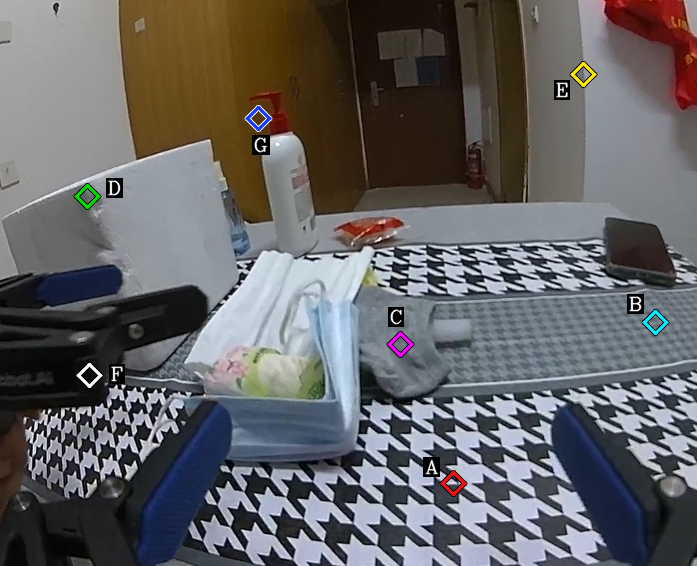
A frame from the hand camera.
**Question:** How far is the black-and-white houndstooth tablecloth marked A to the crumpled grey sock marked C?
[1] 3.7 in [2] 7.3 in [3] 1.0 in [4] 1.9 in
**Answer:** [1]

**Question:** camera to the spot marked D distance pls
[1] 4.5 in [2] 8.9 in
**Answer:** [2]

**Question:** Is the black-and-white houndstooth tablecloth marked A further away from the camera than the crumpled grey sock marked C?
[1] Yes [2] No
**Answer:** [2]

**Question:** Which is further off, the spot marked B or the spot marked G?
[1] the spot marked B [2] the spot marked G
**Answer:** [2]

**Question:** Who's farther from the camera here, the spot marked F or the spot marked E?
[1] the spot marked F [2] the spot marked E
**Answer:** [2]

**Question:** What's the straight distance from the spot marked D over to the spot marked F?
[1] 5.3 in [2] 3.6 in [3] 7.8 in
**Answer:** [3]

